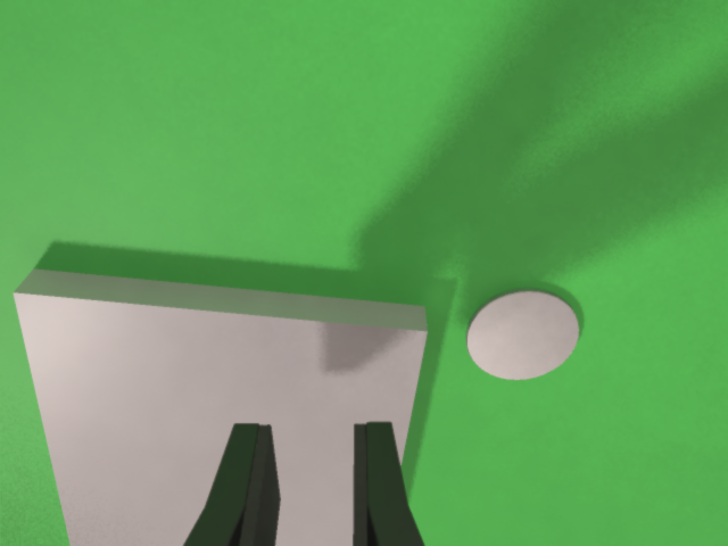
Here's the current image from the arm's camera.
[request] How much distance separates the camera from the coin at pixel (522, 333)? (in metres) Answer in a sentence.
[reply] The depth of the coin at pixel (522, 333) is 0.147 metres.
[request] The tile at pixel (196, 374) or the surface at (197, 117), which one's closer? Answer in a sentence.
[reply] Measured from the camera, the closer of the surface at (197, 117) and the tile at pixel (196, 374) is the surface at (197, 117).
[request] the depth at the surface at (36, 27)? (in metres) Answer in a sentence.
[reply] The surface at (36, 27) has a depth from the camera of 0.115 metres.
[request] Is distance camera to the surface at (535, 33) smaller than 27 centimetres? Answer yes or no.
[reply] Yes.
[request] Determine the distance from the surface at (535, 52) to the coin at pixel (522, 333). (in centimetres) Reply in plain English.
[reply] Straight-line distance, the surface at (535, 52) to the coin at pixel (522, 333): 6.2 centimetres.
